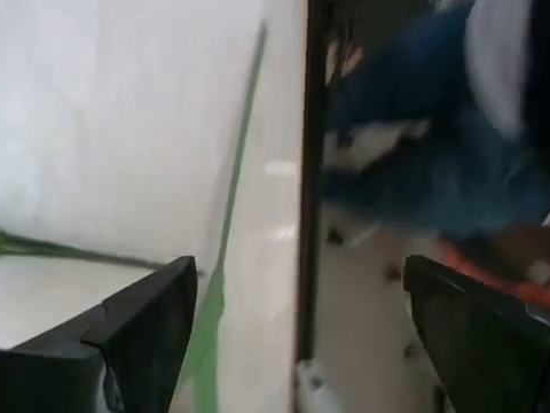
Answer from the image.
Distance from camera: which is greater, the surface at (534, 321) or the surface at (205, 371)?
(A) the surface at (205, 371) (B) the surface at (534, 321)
A
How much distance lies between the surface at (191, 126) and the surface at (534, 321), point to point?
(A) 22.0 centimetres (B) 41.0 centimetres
A
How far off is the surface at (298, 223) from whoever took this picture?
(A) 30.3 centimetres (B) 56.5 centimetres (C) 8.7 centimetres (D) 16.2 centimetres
A
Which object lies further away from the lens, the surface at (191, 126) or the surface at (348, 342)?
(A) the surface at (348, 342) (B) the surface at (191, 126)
A
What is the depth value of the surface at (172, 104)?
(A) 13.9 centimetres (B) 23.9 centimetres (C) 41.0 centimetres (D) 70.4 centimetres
B
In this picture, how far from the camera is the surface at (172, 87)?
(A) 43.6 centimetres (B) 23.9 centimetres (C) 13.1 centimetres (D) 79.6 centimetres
B
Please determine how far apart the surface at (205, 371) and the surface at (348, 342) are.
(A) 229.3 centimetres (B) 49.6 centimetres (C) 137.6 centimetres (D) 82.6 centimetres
C
